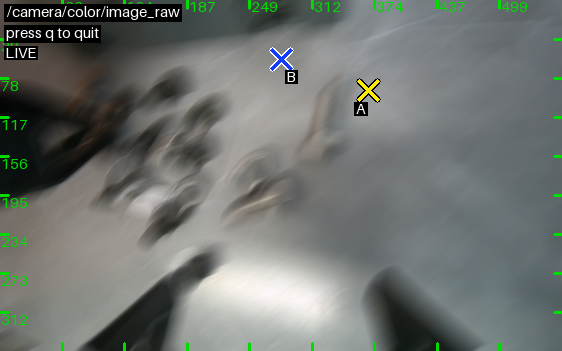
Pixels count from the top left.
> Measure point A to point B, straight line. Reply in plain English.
About 7.5 cm.
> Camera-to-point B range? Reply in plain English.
The depth is 16.7 cm.
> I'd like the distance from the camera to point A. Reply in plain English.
It's 15.0 cm away.
